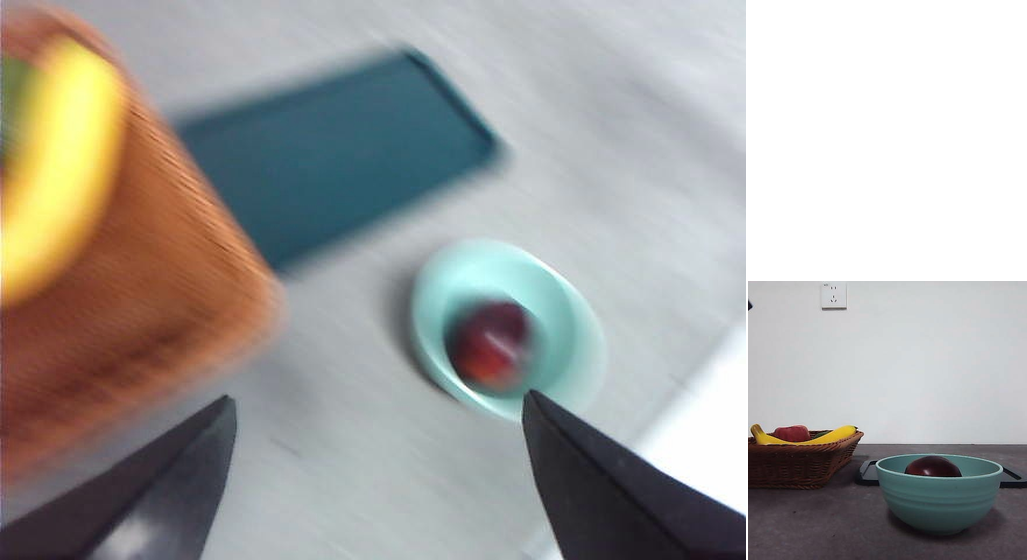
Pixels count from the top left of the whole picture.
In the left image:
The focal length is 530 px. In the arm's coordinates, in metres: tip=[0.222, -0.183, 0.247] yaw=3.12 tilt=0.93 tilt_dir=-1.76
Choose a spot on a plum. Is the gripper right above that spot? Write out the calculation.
Plum: at (492, 343)
Spot straight below the gripper: (299, 533)
Offset right in the picture ≈ 0.112 m
Offset up in the picture ≈ 0.106 m
Picture right, in the arm's axes = (cos(yaw), sin(yaw)) = (cos(3.12), sin(3.12)) = (-1.000, 0.022)
Picture up, in the arm's axes = (-sin(yaw), cos(yaw)) = (-0.022, -1.000)
Move = offset right · picture right + offset up · picture up = 0.112 · (-1.000, 0.022) + 0.106 · (-0.022, -1.000) = (-0.114, -0.104) m
Goal = tip + move = (0.222, -0.183) + (-0.114, -0.104) = (0.108, -0.287) m
Distance to move = √((-0.114)² + (-0.104)²) = 0.154 m
Lined up (within 0.02 m)? 0.154 ≥ 0.02, so no
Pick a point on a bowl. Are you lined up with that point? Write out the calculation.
Bowl: at (577, 339)
Spot straight below the gripper: (299, 533)
Offset right in the picture ≈ 0.178 m
Offset up in the picture ≈ 0.120 m
Picture right, in the arm's axes = (cos(yaw), sin(yaw)) = (cos(3.12), sin(3.12)) = (-1.000, 0.022)
Picture up, in the arm's axes = (-sin(yaw), cos(yaw)) = (-0.022, -1.000)
Move = offset right · picture right + offset up · picture up = 0.178 · (-1.000, 0.022) + 0.120 · (-0.022, -1.000) = (-0.181, -0.116) m
Goal = tip + move = (0.222, -0.183) + (-0.181, -0.116) = (0.041, -0.299) m
Distance to move = √((-0.181)² + (-0.116)²) = 0.215 m
Lined up (within 0.02 m)? 0.215 ≥ 0.02, so no
